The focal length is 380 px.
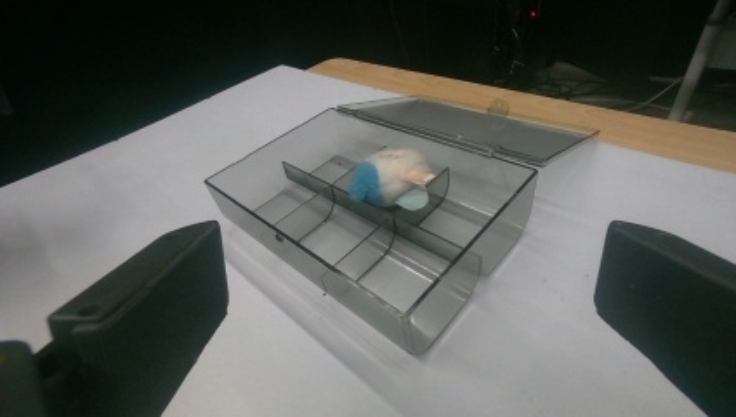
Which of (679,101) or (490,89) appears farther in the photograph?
(679,101)

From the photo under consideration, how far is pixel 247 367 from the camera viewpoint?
197 mm

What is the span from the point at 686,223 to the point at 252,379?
0.886 ft

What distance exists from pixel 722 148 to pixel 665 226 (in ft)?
0.440

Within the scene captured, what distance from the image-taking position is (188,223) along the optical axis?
1.000 feet

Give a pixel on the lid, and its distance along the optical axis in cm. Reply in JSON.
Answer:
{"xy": [469, 127], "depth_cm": 34.2}

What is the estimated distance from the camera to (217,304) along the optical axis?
0.257 feet

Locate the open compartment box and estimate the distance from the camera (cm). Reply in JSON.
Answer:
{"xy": [374, 226], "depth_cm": 25.6}

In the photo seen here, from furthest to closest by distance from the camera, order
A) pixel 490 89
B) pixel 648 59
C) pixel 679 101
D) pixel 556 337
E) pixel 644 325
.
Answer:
pixel 648 59, pixel 679 101, pixel 490 89, pixel 556 337, pixel 644 325

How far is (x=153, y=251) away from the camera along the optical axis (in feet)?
0.232

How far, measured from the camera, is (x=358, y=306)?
19.3cm

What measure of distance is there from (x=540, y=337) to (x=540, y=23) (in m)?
2.117

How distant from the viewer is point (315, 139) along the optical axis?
1.057 ft

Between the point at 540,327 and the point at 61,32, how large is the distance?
592 millimetres

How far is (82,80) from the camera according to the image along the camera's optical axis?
18.62 inches

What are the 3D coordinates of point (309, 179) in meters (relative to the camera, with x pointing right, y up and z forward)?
(-0.044, 0.022, 0.287)

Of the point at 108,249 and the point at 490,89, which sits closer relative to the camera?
the point at 108,249

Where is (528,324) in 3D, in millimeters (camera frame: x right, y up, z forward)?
(83, -60, 194)

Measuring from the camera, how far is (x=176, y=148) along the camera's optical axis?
0.416 metres
